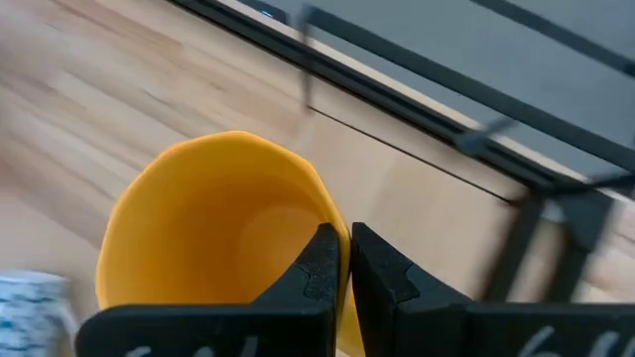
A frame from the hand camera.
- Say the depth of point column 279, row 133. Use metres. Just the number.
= 0.353
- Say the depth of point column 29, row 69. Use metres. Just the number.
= 0.366
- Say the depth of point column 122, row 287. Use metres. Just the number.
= 0.116
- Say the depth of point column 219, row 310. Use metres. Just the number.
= 0.035
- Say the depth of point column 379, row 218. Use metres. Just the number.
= 0.293
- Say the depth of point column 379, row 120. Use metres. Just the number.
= 0.356
